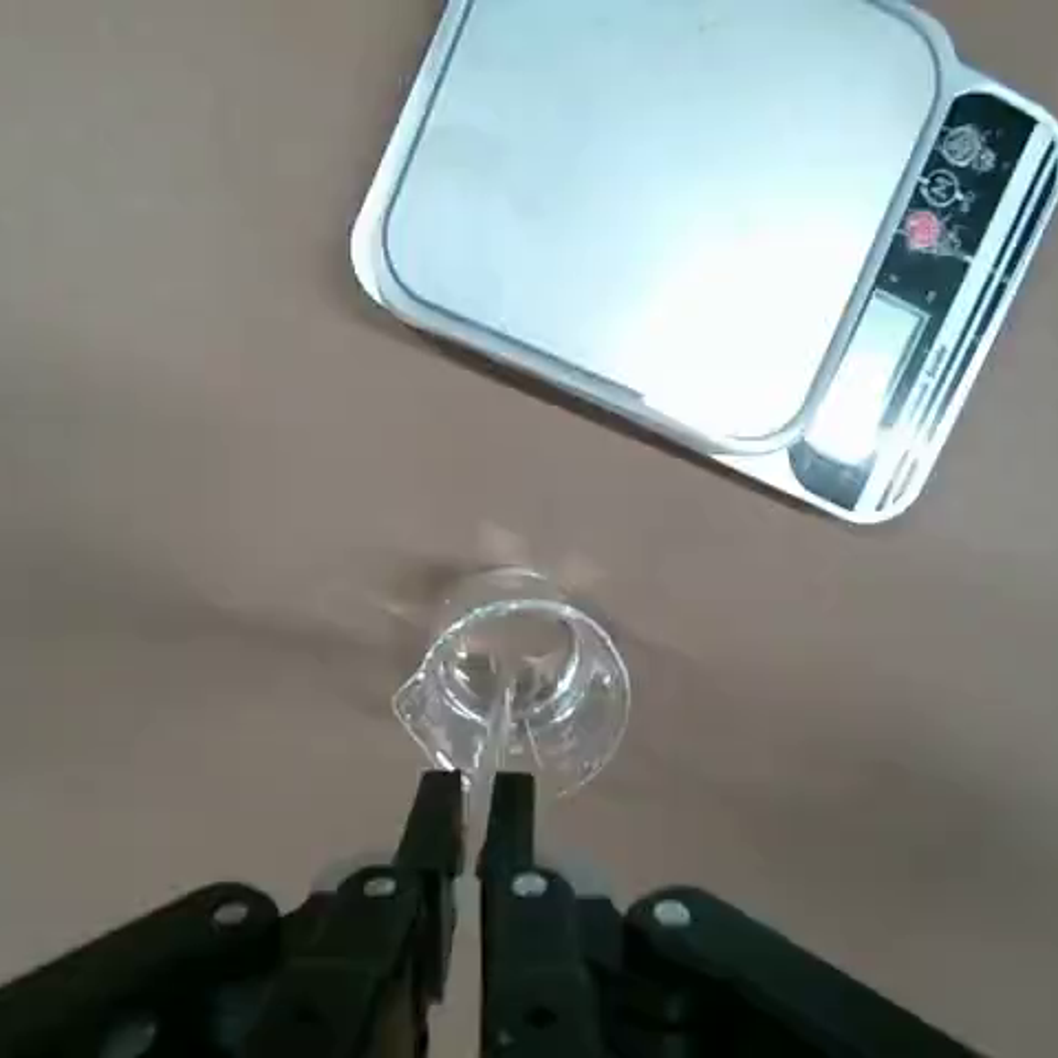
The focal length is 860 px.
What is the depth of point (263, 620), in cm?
29.4
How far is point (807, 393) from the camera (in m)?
0.265
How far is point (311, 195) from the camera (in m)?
0.277
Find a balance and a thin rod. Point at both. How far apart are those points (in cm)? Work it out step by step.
Balance: pixel (699, 223), depth ≈ 25.5 cm
Thin rod: pixel (505, 710), depth ≈ 25.0 cm
Offset in the image plane ≈ 15.6 cm
Depth offset = 25.5 − 25.0 = 0.5 cm
Distance = √(offset in the image plane² + depth offset²) = √(15.6² + 0.5²) = 15.6 cm
